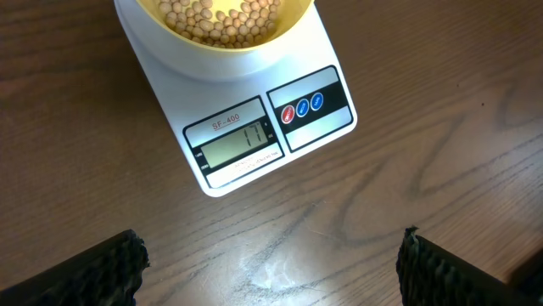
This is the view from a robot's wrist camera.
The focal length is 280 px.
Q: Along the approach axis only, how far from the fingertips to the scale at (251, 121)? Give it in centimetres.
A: Roughly 14.1 cm.
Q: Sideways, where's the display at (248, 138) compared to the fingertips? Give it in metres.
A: Left by 0.020 m.
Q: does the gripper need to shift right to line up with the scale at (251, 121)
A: Nope.
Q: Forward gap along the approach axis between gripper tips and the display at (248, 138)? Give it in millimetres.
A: Roughly 136 mm.
